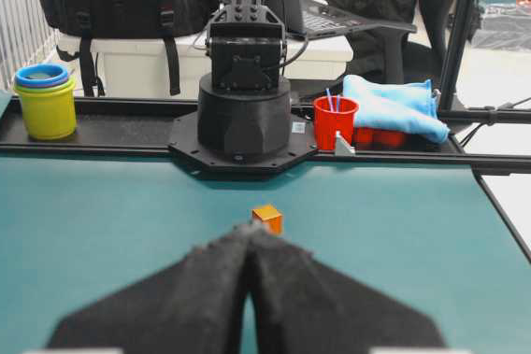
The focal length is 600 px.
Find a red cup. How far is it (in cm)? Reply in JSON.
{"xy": [335, 121], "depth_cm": 82.2}
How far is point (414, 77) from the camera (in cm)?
195.6
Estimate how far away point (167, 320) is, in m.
0.072
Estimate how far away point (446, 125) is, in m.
0.898
